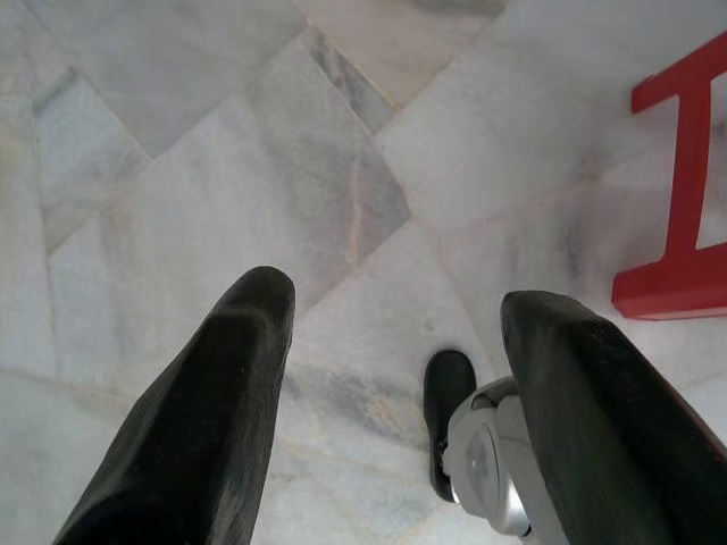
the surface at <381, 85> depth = 0.683 m
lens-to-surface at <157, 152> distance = 0.704 m
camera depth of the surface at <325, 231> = 0.673 m
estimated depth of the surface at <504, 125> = 0.667 m
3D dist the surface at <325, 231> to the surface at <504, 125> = 0.302 m
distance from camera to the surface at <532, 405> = 0.089 m
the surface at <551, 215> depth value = 0.652 m
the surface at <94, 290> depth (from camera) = 0.694 m
